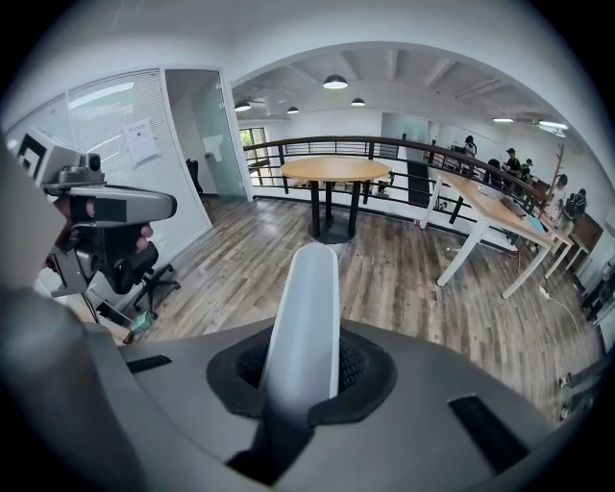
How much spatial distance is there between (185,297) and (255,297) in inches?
28.97

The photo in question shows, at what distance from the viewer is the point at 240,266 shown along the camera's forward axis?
4.501 ft

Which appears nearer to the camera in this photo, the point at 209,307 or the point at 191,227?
the point at 209,307

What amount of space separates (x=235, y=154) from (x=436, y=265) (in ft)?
10.28

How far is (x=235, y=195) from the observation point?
103.81 inches

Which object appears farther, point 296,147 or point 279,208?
point 296,147

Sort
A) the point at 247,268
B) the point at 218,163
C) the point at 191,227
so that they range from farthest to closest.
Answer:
1. the point at 218,163
2. the point at 191,227
3. the point at 247,268

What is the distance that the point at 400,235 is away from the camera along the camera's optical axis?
1.51m

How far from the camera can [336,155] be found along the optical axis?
5.761 ft

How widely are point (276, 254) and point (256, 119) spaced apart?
5757 millimetres

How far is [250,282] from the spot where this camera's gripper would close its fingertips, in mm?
1250

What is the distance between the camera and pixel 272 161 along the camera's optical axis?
18.543ft

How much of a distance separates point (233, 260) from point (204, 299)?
1.597 ft

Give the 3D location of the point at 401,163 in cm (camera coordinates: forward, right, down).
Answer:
(375.1, 299.7, -251.5)

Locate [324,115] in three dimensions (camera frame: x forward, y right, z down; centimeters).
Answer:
(520.1, 82.5, -568.7)

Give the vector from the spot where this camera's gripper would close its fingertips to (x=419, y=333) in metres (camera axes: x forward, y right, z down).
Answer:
(0.642, 0.784, 0.564)

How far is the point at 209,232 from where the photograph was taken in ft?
6.35

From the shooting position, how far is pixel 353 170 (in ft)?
3.27

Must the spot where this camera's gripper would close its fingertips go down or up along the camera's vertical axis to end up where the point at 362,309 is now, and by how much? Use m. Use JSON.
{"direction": "down", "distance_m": 0.421}

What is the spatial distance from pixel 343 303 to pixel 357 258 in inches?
19.30

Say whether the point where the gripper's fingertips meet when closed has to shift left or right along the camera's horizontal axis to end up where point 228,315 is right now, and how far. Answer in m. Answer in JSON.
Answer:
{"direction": "left", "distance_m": 0.595}

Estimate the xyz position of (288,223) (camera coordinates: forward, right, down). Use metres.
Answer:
(1.871, -0.221, -0.266)

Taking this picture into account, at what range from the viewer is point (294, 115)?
5576mm

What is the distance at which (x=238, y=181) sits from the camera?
2392 millimetres

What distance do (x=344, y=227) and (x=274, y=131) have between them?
24.512ft

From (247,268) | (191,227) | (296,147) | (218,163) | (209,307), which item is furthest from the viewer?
(296,147)
